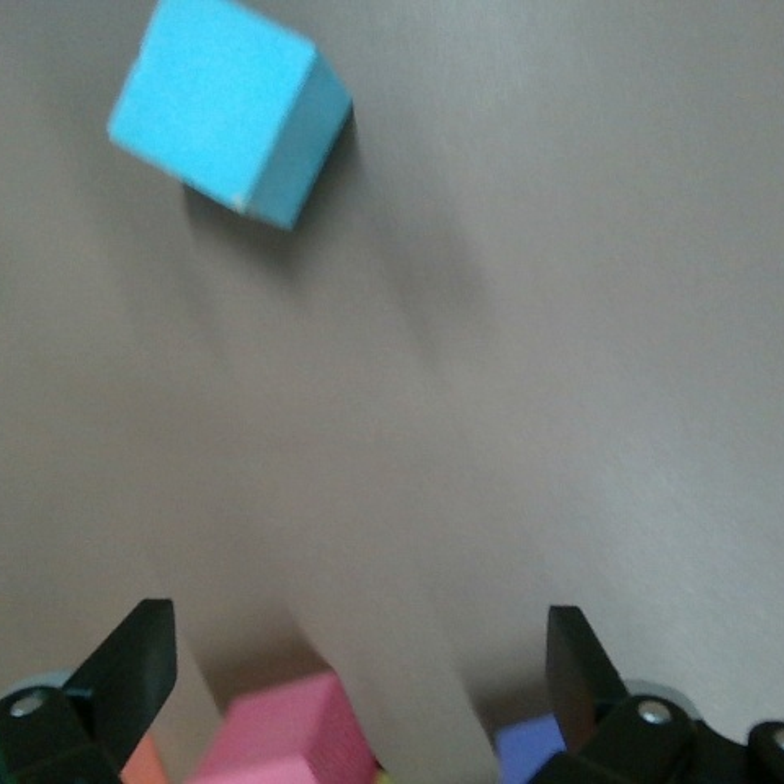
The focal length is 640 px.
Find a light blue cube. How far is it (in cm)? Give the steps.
Position in the image: (227, 105)
Edge pixels: (137, 56), (329, 155)
Size in pixels = √((329 − 137)² + (155 − 56)²) = 216 px
Physical size ≈ 8.0 cm
Depth = focal length × physical size ÷ size in pixels = 640 × 8.0 ÷ 216 = 23.7 cm
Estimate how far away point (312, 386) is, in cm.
29.6
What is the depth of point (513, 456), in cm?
28.8
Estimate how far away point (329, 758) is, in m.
0.282
